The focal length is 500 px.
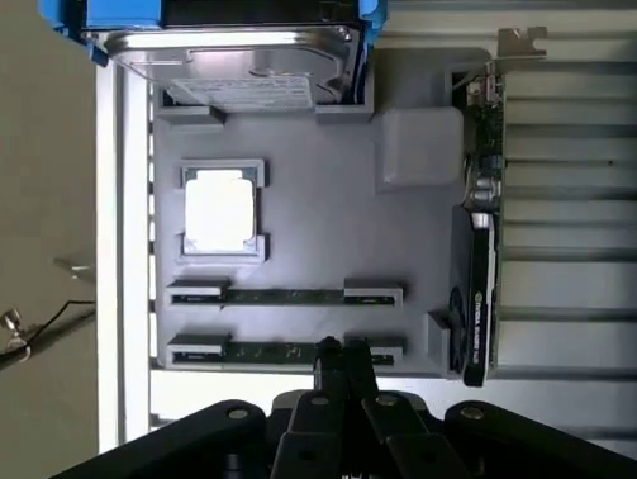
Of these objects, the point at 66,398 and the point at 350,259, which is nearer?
the point at 350,259

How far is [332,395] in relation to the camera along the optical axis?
4.63 inches

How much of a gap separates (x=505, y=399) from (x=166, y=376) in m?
0.229

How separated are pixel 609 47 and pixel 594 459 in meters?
0.308

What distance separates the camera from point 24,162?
3.944ft

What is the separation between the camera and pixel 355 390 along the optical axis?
0.127 m

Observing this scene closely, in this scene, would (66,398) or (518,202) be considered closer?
(518,202)

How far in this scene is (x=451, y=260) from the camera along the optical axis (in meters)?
0.291

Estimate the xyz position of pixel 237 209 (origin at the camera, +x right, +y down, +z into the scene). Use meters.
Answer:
(-0.050, -0.019, 0.307)

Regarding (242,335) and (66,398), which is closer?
(242,335)

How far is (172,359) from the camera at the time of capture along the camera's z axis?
0.305 m

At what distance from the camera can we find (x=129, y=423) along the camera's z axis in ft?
1.131

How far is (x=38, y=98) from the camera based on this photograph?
118.9 centimetres

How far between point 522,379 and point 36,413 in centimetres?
130.5

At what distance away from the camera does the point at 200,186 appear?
30.7cm

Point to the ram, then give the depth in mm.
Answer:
(272, 352), 315 mm

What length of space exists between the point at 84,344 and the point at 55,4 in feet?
4.054

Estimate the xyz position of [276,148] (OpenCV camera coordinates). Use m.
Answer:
(-0.027, -0.058, 0.316)
